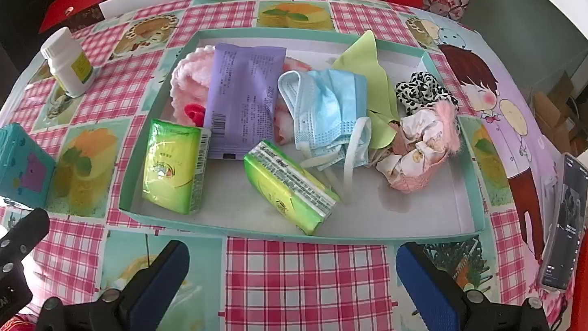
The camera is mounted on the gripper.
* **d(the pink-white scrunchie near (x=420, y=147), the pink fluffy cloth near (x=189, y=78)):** 21 centimeters
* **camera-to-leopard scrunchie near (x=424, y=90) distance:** 21 centimeters
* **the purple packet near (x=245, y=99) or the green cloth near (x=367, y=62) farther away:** the green cloth
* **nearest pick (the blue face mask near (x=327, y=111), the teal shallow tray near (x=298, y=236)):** the teal shallow tray
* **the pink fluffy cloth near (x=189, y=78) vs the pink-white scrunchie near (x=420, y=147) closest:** the pink-white scrunchie
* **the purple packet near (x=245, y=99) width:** 6 centimeters
